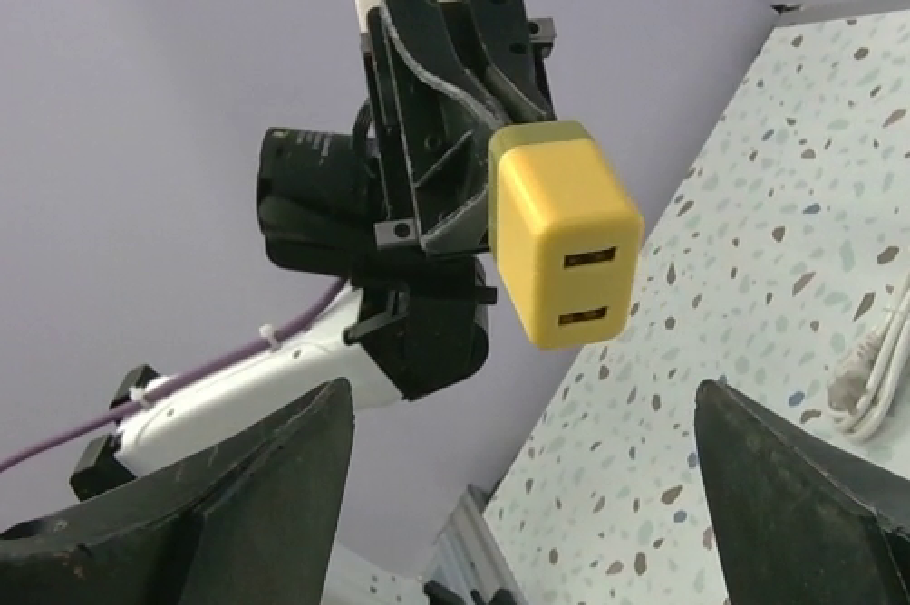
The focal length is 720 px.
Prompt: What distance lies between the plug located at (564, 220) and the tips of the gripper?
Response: About 3.8 cm straight-line.

